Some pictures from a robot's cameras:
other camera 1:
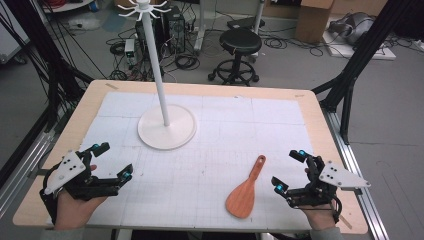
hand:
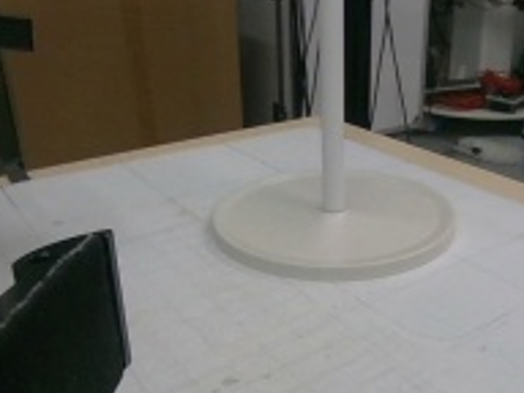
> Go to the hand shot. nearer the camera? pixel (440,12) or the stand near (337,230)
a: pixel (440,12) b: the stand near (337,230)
b
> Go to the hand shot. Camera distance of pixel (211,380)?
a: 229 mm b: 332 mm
b
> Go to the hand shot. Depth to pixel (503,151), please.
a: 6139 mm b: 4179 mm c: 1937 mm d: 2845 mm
d
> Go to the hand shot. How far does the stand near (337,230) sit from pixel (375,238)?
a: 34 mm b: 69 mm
a
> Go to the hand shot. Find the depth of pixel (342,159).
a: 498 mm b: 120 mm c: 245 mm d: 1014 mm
a
